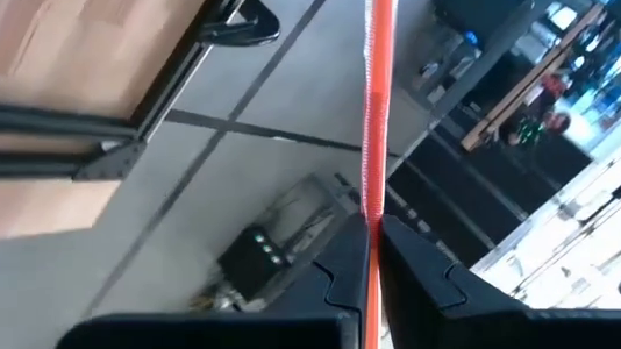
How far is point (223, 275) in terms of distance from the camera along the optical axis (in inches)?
148.94

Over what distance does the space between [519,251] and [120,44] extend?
12.498ft

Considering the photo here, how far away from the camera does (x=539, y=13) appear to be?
7.320 feet

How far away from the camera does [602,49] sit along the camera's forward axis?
2.393 m

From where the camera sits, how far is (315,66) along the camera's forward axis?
2333mm

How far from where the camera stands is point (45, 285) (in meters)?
2.241

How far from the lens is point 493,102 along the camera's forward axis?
8.831 ft

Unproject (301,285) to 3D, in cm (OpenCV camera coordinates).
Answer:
(-0.1, 1.9, 6.7)

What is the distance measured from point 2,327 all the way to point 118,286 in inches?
26.66

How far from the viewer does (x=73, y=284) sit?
7.954 feet

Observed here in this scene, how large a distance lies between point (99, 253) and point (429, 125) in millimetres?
2517

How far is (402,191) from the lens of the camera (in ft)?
12.217

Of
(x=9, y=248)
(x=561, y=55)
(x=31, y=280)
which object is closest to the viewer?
(x=9, y=248)

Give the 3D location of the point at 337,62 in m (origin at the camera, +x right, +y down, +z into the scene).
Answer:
(0.183, -0.739, 2.463)

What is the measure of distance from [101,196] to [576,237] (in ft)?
12.284

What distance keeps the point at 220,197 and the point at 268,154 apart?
476 mm

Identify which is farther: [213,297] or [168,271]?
[213,297]

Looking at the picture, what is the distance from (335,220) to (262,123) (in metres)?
1.597

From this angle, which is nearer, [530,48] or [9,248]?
[9,248]

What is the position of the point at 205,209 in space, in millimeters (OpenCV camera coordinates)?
(-768, 259, 2851)

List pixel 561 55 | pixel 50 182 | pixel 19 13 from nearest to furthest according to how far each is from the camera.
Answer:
pixel 19 13
pixel 50 182
pixel 561 55

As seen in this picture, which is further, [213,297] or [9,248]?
[213,297]

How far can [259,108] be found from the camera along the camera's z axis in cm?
228.5
